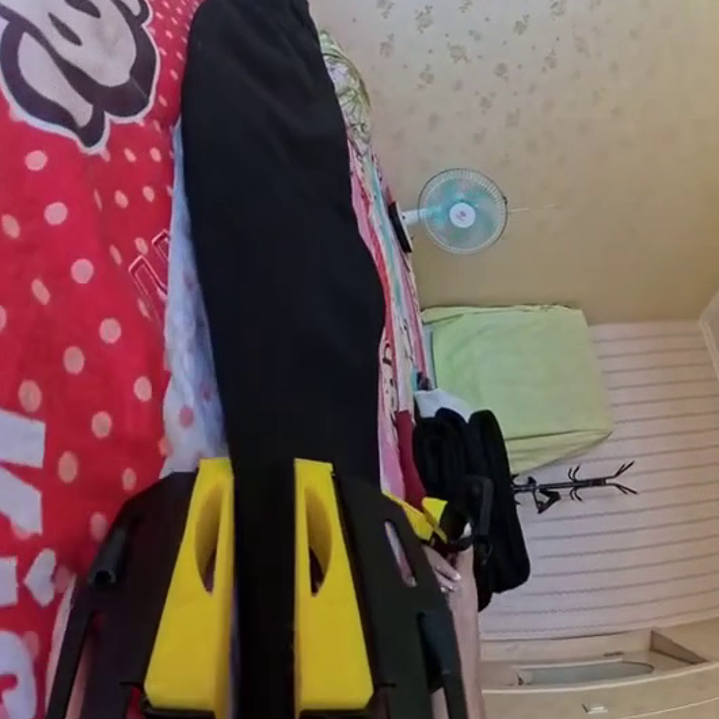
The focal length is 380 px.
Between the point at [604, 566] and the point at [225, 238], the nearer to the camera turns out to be the point at [225, 238].
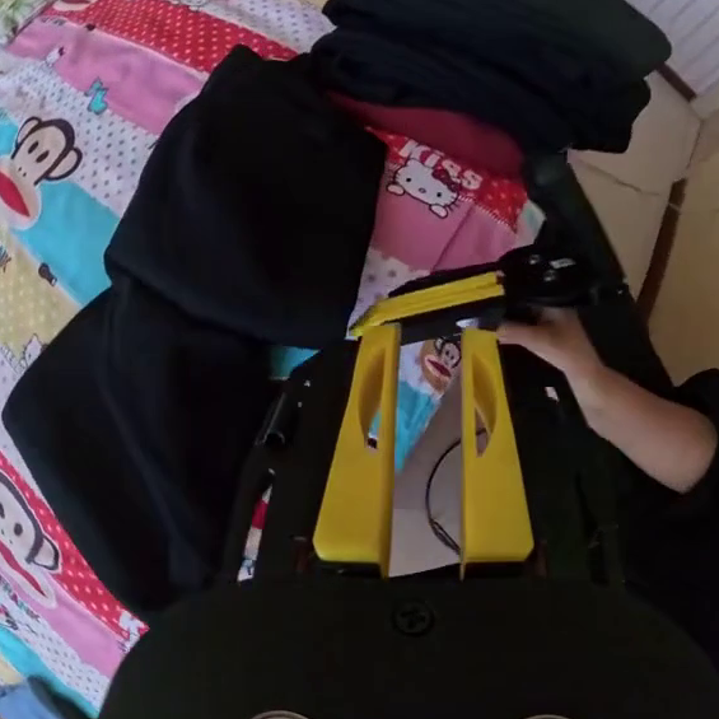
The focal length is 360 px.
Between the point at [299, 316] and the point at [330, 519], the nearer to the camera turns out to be the point at [330, 519].
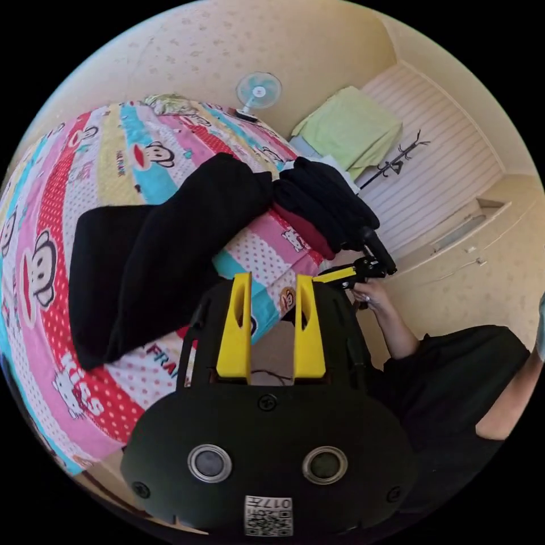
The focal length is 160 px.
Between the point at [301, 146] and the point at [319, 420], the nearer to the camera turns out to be the point at [319, 420].
